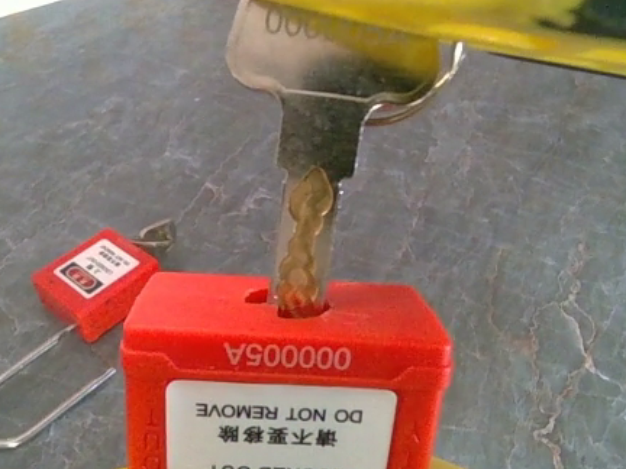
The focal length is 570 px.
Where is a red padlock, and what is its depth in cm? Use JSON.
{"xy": [281, 433], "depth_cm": 6.7}
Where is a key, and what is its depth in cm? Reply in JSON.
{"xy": [336, 73], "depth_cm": 6.3}
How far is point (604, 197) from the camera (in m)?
0.34
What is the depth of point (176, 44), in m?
0.49
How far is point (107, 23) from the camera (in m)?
0.52
